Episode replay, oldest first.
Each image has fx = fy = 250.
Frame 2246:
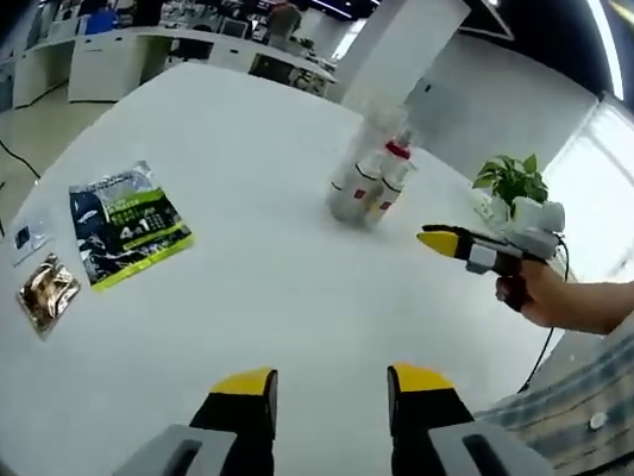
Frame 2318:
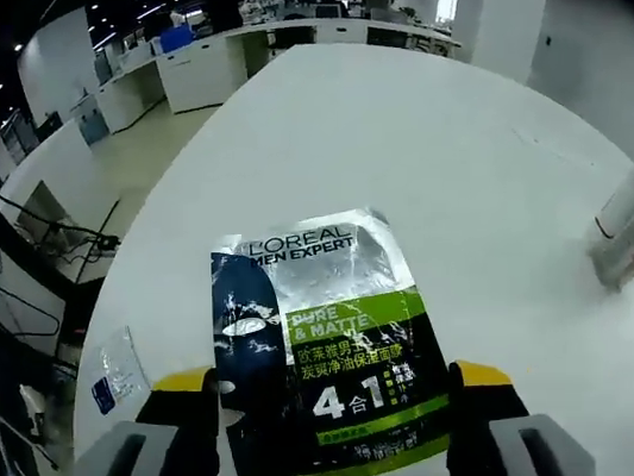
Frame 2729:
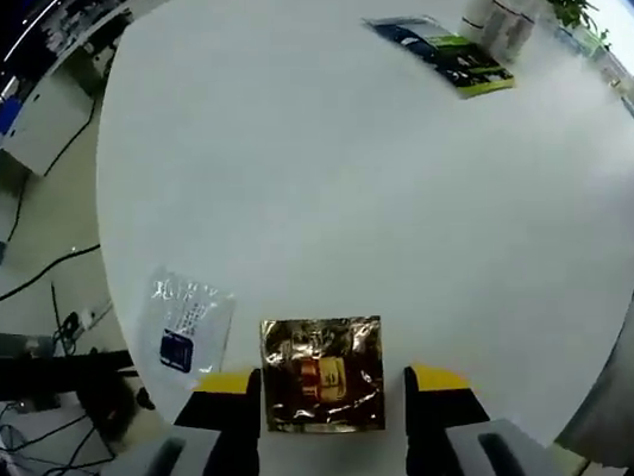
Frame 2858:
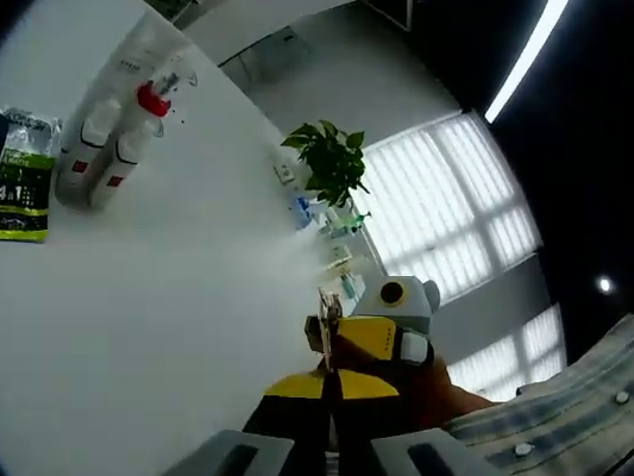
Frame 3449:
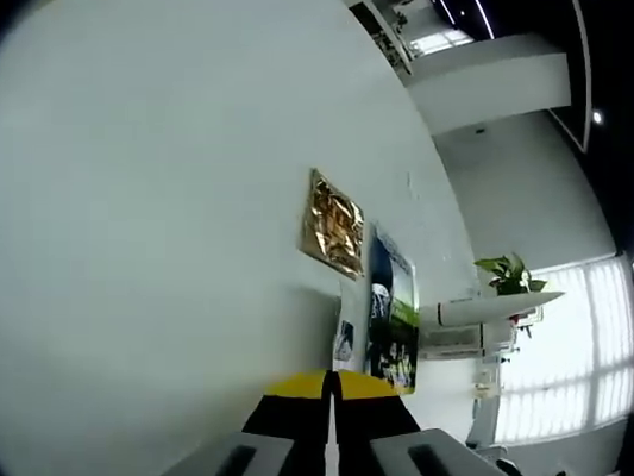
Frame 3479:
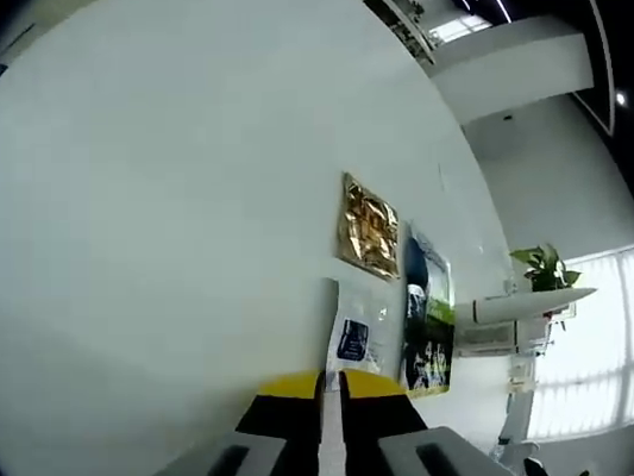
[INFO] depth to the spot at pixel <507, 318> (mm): 194
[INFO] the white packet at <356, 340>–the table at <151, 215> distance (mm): 130
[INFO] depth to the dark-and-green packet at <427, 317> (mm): 204
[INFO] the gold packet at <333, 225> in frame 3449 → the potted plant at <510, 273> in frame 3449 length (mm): 1075
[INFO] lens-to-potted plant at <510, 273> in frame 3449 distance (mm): 848
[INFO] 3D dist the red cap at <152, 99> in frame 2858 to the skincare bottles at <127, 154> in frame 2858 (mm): 55
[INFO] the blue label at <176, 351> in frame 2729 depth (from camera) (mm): 125
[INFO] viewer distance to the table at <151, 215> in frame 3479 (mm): 87
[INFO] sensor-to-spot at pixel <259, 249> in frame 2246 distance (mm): 264
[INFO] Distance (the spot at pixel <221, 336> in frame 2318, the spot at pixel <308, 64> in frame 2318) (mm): 523
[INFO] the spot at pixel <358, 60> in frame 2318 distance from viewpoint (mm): 461
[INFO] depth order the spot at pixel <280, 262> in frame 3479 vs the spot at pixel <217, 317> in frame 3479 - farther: spot at pixel <280, 262> in frame 3479
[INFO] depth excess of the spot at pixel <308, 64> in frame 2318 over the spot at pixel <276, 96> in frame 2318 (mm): 118
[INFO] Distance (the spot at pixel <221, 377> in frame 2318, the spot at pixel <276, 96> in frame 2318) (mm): 345
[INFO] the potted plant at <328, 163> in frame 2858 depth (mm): 922
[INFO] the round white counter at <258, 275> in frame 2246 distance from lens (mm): 241
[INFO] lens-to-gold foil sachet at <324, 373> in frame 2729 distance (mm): 119
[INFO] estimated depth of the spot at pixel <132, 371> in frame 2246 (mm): 126
